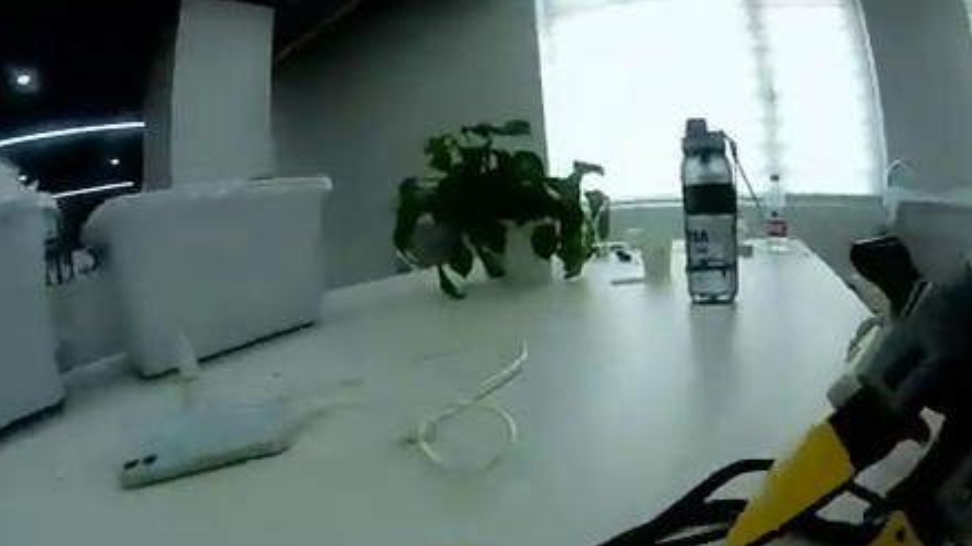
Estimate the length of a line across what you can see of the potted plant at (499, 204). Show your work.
Physical span ≈ 34.8 cm
Edges: (395, 222), (581, 191)
Span in pixels = √((581 - 395)² + (222 - 191)²) = 189 px
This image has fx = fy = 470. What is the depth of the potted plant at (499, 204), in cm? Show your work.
Depth = focal length × physical span / span in pixels = 470 × 34.8 / 189 = 86.5 cm
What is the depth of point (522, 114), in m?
2.450
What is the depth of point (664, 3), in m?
2.001
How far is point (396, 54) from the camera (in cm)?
275.9
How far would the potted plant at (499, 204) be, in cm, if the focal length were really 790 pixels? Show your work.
Depth = focal length × physical span / span in pixels = 790 × 34.8 / 189 = 145.5 cm
